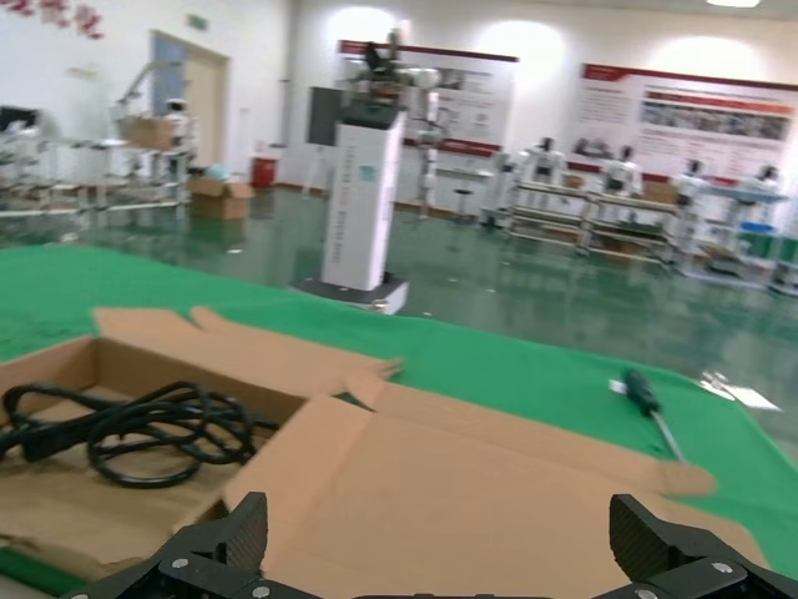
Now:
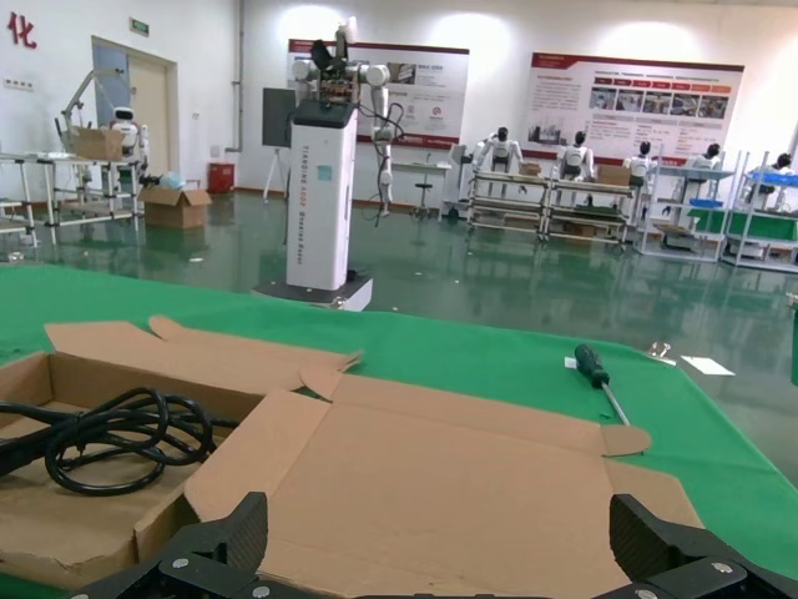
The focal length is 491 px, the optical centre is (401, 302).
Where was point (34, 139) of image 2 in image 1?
[91, 125]
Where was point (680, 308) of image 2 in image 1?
[721, 335]
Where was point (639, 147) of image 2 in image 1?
[688, 165]
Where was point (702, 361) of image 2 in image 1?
[745, 392]
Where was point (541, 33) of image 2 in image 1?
[596, 44]
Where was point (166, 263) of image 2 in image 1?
[205, 253]
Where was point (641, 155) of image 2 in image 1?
[690, 173]
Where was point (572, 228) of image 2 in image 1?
[613, 245]
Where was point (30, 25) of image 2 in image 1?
[97, 17]
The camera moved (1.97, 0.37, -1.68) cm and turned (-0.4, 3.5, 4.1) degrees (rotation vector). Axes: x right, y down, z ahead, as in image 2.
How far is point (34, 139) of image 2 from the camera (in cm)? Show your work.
Match in image 1: (91, 125)
Lens distortion: small
Without the rotation = (91, 125) rotated by (0.4, -3.5, -4.1) degrees = (34, 138)
Disparity in y = 138 - 139 = -1 px, too small to triangulate
Depth by eye ≈ 481.9 cm
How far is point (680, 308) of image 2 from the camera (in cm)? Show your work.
Match in image 1: (721, 335)
Lens distortion: small
Without the rotation = (721, 335) rotated by (0.4, -3.5, -4.1) degrees = (681, 309)
Disparity in x = 681 - 680 = 1 px, too small to triangulate
Depth by eye ≈ 394.3 cm
